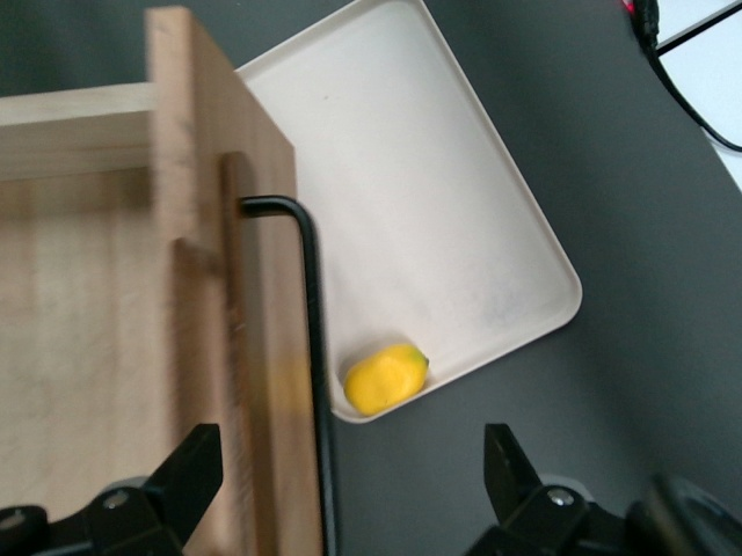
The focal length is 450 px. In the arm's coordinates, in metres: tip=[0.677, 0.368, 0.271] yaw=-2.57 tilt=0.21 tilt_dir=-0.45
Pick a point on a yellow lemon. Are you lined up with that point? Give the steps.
Yellow lemon: pixel (387, 377)
Spot straight below the gripper: (400, 351)
Gap right in the picture: about -0.010 m
Gap up in the picture: about -0.022 m
Picture right, in the arm's axes = (cos(yaw), sin(yaw)) = (cos(-2.57), sin(-2.57)) = (-0.841, -0.541)
Picture up, in the arm's axes = (-sin(yaw), cos(yaw)) = (0.541, -0.841)
Move = gap right * picture right + gap up * picture up = -0.010 * (-0.841, -0.541) + (-0.022) * (0.541, -0.841) = (-0.003, 0.024) m
New position = tip + move = (0.677, 0.368) + (-0.003, 0.024) = (0.674, 0.392) m
Length of the move = sqrt((-0.003)^2 + 0.024^2) = 0.024 m
Lined up (within 0.02 m)? 0.024 >= 0.02, so no
